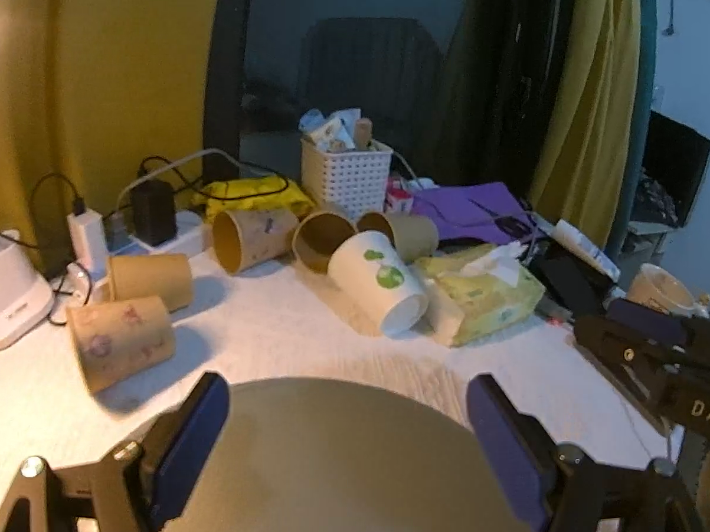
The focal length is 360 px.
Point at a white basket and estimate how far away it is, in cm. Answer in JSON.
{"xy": [352, 179], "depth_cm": 44.8}
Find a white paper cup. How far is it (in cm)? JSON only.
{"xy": [368, 269], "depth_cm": 32.6}
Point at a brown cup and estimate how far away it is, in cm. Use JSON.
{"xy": [122, 338], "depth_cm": 22.6}
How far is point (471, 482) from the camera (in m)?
0.21
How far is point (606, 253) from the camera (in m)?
0.91
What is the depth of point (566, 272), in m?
0.41
